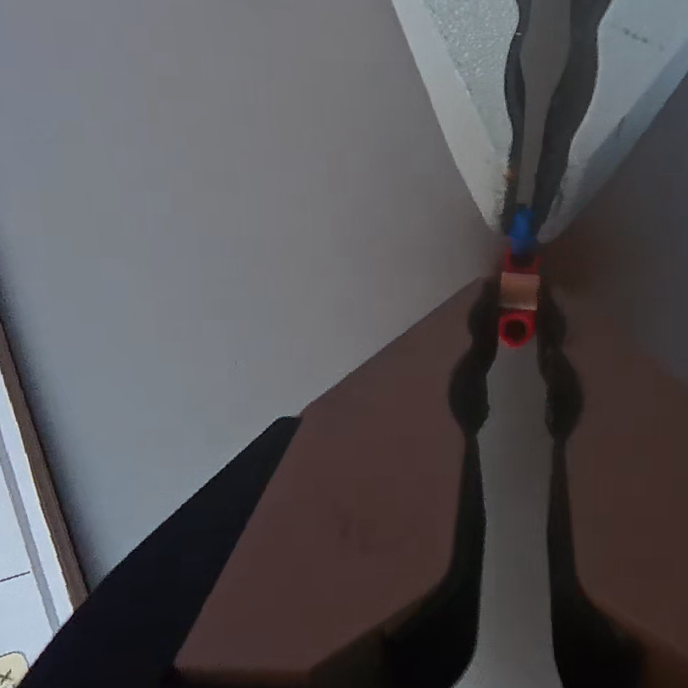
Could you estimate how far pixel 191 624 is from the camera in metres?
0.074

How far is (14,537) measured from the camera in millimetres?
170

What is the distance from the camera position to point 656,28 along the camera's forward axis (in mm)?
92

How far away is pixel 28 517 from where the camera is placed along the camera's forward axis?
0.169m

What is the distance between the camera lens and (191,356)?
166 mm

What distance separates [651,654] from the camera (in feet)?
0.196

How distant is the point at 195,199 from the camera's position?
0.166 m

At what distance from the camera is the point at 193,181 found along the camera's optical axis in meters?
0.166

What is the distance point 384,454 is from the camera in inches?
3.56

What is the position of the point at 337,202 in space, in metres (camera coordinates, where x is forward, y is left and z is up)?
(0.159, -0.001, 0.031)

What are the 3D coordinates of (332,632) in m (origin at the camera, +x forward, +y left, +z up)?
(0.070, 0.000, -0.029)
